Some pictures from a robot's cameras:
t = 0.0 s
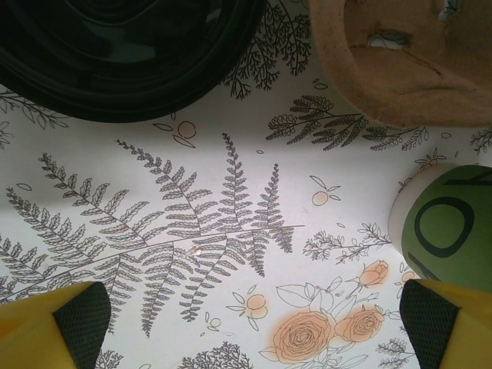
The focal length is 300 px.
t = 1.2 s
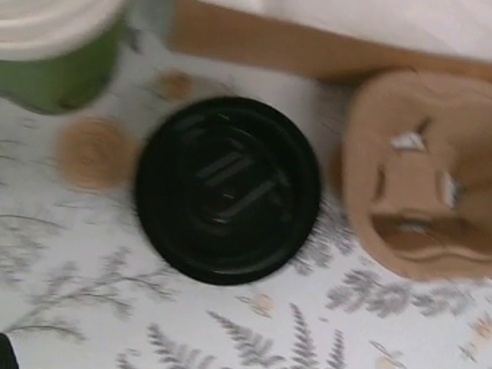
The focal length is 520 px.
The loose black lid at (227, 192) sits 26.4 cm from the camera.
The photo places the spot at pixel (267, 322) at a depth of 27.1 cm.
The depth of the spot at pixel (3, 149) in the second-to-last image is 11.2 cm.
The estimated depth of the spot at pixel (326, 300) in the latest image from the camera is 27.9 cm.
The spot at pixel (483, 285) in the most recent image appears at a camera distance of 29.8 cm.
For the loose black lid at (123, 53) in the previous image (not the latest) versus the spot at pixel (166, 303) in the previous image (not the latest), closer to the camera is the loose black lid at (123, 53) in the previous image (not the latest).
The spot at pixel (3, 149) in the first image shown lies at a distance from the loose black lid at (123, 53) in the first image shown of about 6.1 cm.
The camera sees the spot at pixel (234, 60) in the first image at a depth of 8.8 cm.
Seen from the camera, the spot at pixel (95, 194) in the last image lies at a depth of 26.9 cm.
